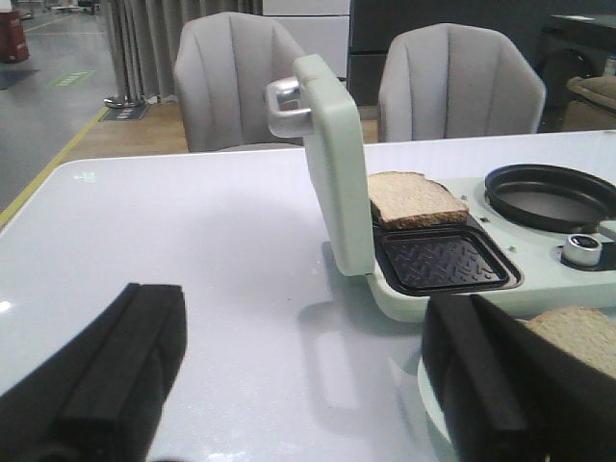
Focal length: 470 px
the spot at pixel <474, 259> z-depth (millimeters): 499
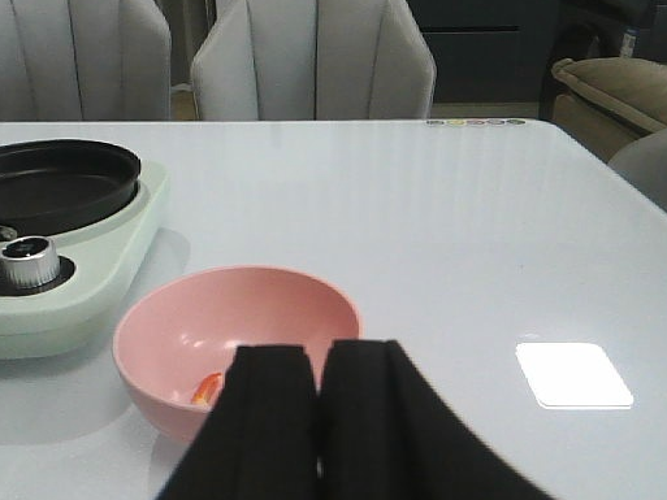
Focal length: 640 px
the spot at pixel <222, 187> z-depth (millimeters): 681
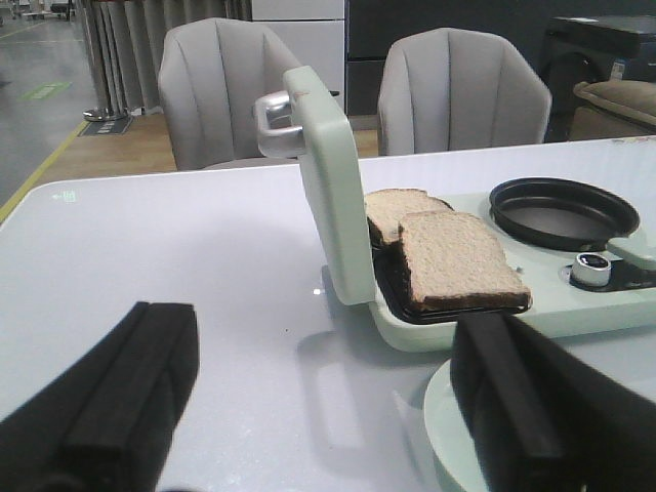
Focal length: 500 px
the spot at pixel <473, 100> z-depth (millimeters): 1437
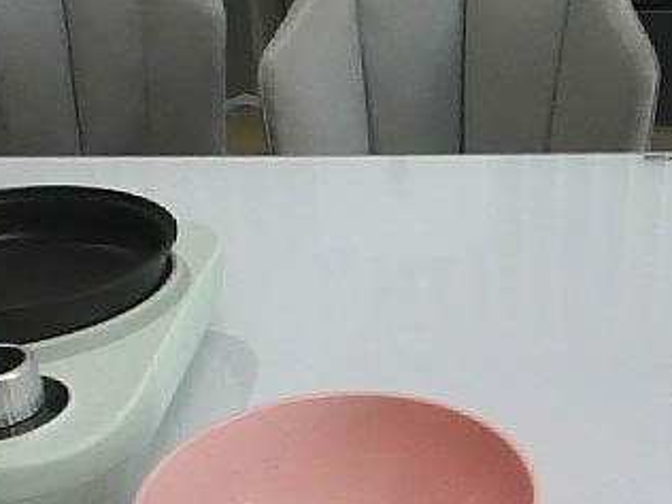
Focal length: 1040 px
the spot at pixel <137, 28> z-depth (millimeters): 1761
